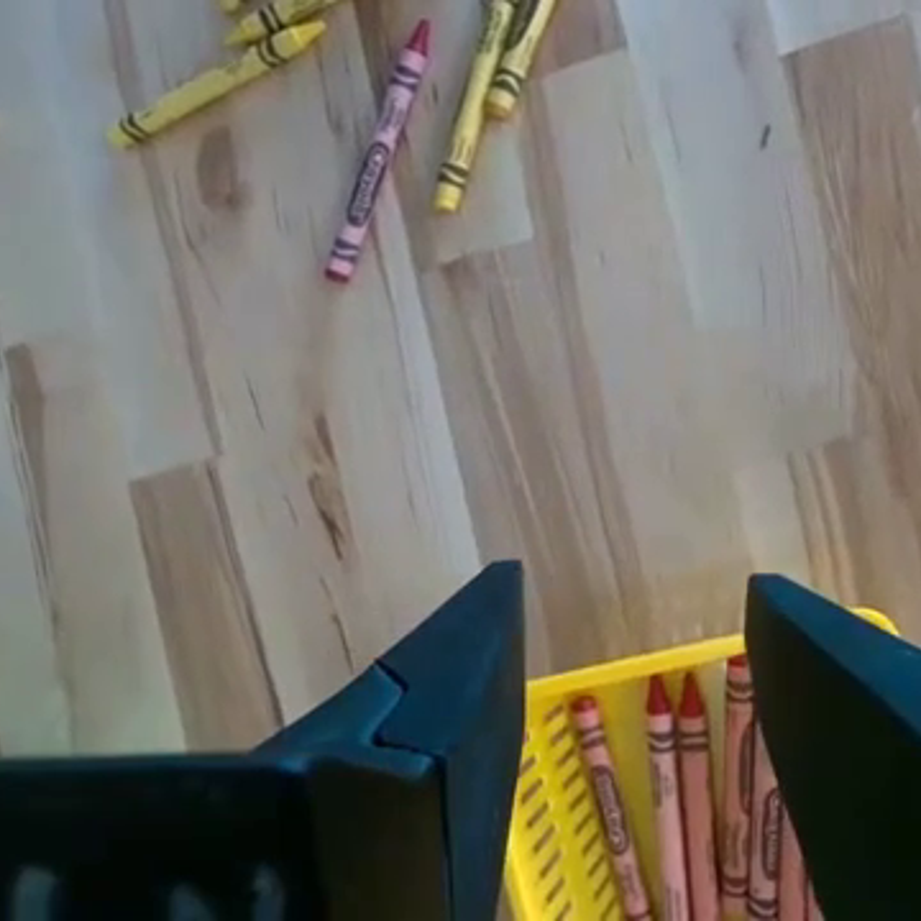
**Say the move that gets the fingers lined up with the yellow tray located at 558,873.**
0.6 in left and 5.4 in down, roughly.

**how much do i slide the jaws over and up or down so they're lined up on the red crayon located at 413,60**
Correction is 2.6 in left and 3.3 in up.

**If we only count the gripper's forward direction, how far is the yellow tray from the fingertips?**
3.3 in in the pointing direction.

